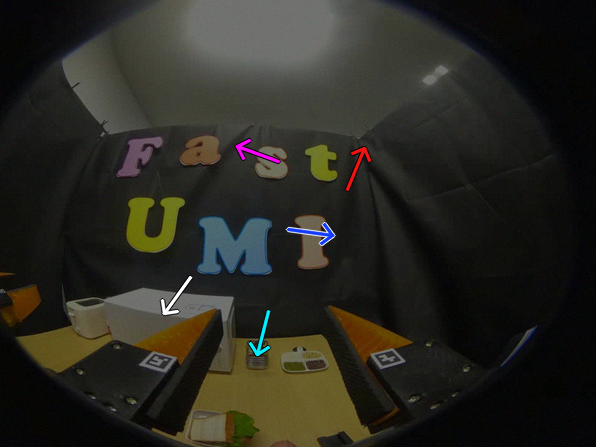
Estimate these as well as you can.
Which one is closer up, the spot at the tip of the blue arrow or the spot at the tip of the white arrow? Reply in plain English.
The spot at the tip of the white arrow is in front.

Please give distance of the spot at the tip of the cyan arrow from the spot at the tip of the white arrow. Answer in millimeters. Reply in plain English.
~313 millimeters

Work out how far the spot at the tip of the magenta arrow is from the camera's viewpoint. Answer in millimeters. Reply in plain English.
It's 1035 millimeters away.

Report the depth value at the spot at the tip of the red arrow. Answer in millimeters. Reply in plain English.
The spot at the tip of the red arrow sits about 1175 millimeters away.

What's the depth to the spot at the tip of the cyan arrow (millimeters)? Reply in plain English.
Looks like 485 millimeters.

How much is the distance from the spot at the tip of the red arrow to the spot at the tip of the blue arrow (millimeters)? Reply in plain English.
Somewhere around 696 millimeters.

